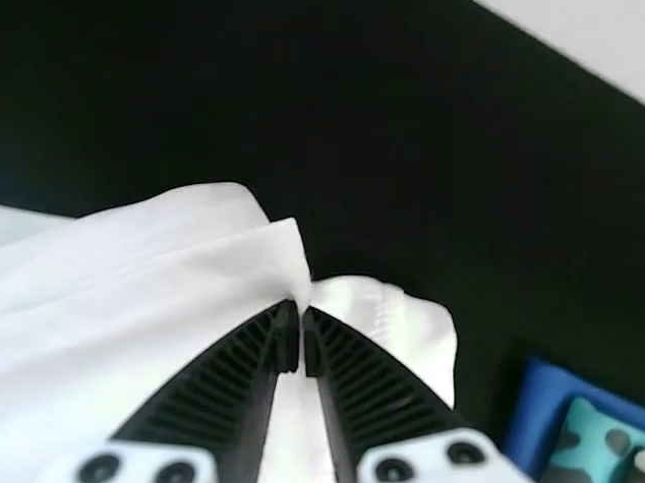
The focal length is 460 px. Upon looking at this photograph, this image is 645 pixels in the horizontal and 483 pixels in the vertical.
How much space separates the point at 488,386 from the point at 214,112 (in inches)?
6.46

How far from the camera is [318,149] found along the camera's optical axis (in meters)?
0.202

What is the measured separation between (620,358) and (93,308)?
0.216 metres

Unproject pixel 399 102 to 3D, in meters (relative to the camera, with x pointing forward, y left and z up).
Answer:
(0.213, -0.035, 0.064)

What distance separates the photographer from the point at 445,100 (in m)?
0.217

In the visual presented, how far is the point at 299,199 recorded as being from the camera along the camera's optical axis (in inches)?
7.77

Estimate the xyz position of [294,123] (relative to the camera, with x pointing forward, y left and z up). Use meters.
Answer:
(0.203, 0.012, 0.052)

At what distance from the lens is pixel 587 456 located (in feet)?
0.547

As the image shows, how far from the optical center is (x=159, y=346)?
15.2cm

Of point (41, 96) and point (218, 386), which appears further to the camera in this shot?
point (41, 96)

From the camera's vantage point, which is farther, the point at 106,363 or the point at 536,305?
the point at 536,305

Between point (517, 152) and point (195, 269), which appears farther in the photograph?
point (517, 152)

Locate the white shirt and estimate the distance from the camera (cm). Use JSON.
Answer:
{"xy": [129, 292], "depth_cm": 15.3}

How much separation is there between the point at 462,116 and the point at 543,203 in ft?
0.181

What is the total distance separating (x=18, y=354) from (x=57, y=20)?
13.7 cm

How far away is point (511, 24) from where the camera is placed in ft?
0.753

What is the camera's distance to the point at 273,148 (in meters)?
0.199

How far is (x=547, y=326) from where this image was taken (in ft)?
0.671
